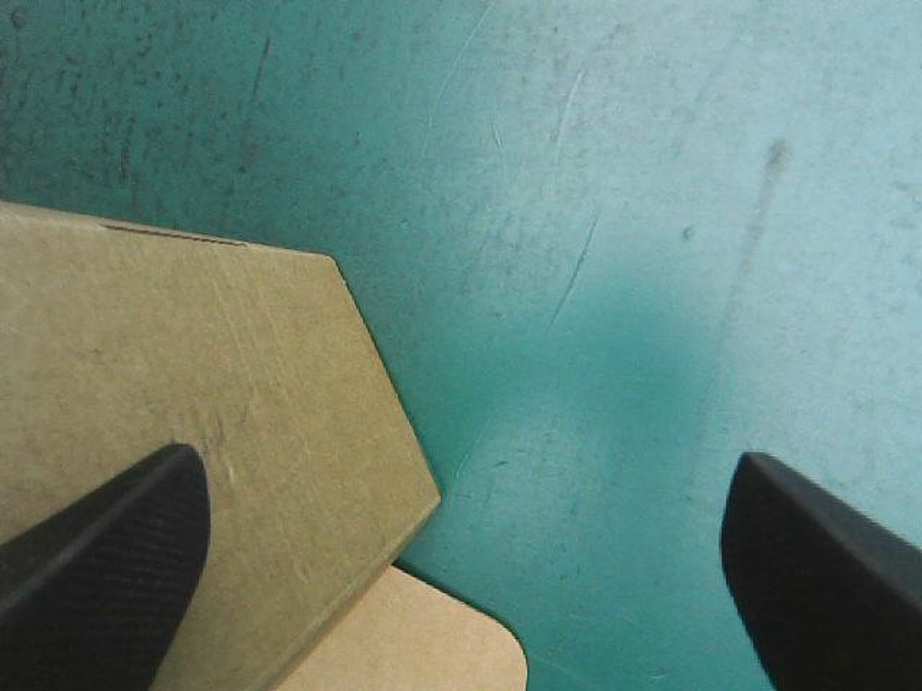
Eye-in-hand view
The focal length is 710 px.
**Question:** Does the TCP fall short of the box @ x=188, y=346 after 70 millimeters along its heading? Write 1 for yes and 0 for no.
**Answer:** 0

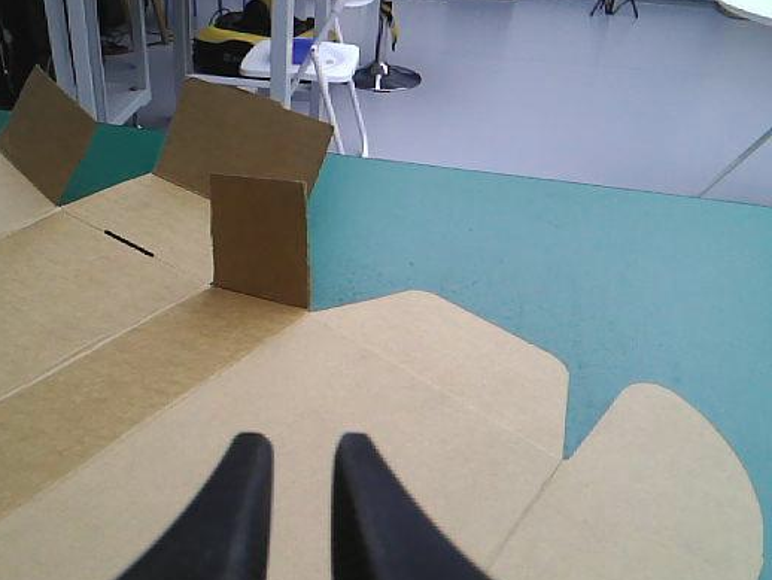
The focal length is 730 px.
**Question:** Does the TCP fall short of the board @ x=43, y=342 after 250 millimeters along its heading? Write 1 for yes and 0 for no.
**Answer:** 1

